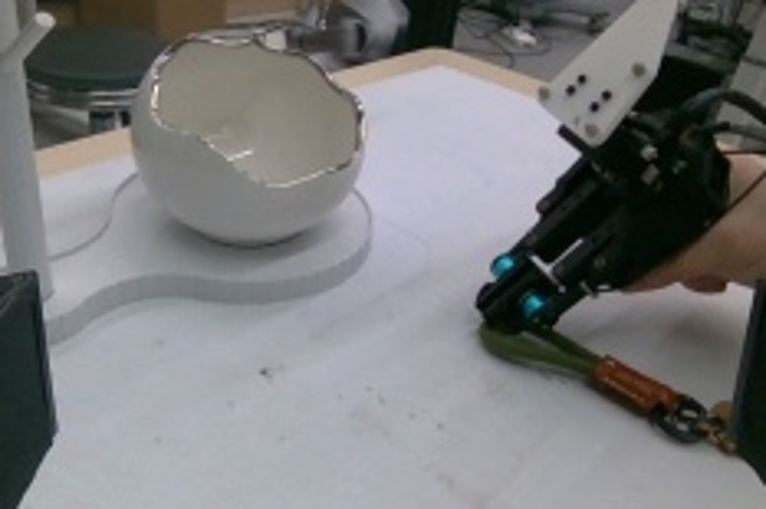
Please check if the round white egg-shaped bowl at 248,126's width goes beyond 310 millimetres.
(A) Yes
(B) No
B
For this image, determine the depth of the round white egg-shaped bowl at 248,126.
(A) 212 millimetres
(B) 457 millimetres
B
